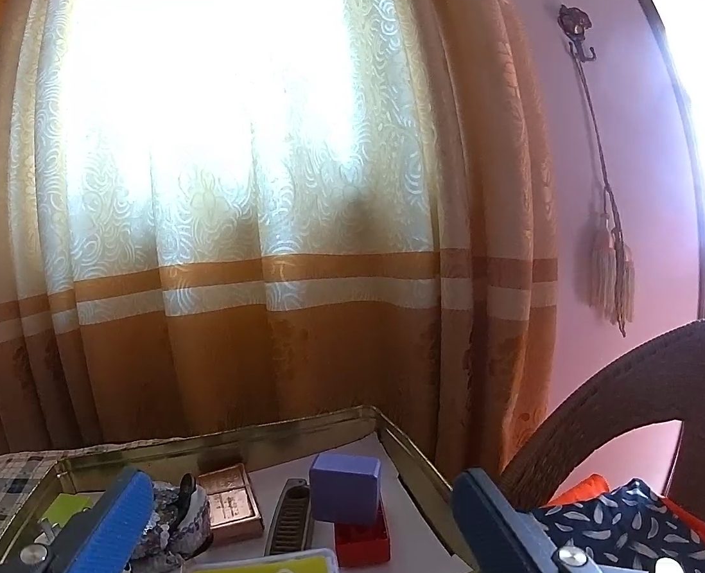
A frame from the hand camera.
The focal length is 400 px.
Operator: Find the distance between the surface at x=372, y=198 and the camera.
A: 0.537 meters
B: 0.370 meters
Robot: A
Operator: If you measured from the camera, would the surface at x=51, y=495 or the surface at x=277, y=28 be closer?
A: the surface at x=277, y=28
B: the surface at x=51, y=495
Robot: B
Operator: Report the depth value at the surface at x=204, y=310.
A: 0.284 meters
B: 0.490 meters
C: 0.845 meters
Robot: B
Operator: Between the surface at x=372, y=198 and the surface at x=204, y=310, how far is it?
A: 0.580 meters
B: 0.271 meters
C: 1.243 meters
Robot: B
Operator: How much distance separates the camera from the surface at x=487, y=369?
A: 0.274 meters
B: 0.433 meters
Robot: B
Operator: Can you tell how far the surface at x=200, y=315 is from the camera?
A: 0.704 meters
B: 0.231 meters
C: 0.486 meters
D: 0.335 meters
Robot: C
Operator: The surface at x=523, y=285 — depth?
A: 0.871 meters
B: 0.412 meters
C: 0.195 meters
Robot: B
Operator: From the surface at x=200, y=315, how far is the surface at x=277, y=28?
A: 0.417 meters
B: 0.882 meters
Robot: A
